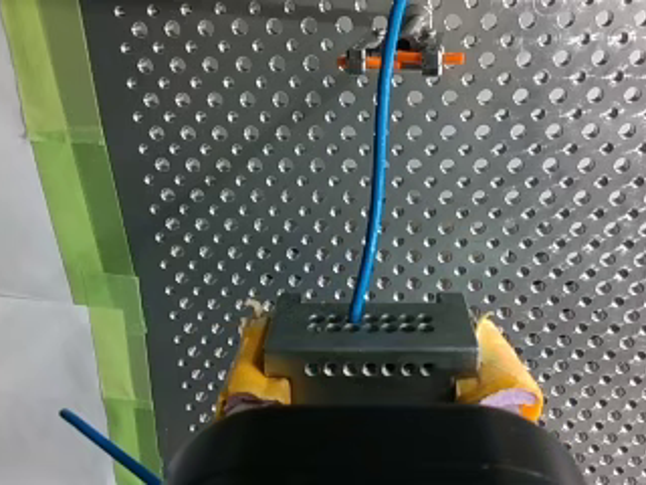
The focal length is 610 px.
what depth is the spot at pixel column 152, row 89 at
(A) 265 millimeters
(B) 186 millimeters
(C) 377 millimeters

C

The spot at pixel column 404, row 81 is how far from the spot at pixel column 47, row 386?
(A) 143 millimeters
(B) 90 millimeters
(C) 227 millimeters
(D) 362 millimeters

D

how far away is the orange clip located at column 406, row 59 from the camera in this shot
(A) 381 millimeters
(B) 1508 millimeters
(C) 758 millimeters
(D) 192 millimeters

D

